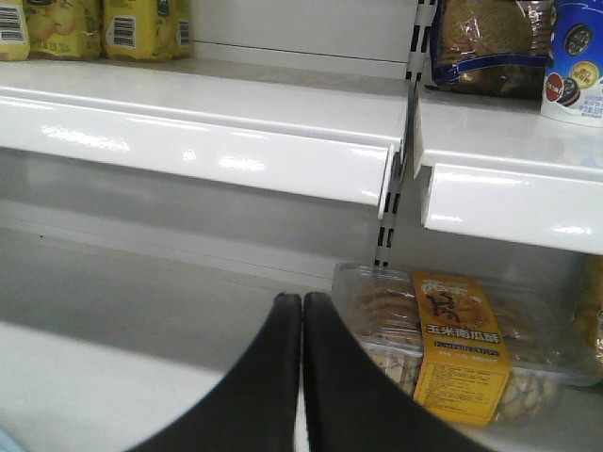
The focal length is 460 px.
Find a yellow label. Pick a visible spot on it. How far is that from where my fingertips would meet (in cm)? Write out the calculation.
Where the fingertips would meet: pixel (300, 327), depth: about 12.0 cm
Yellow label: pixel (465, 367), depth: about 40.4 cm
Forward = object depth - fingertip depth = 40.4 - 12.0 = 28.4 cm
Right of the fingertips: about 14.3 cm
Down from the fingertips: about 10.5 cm
Straight-line distance = sqrt(forward^2 + right^2 + down^2) = sqrt(28.4^2 + 14.3^2 + 10.5^2) = 33.5 cm
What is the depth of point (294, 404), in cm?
7.2
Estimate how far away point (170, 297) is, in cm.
62.9
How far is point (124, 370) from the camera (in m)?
0.49
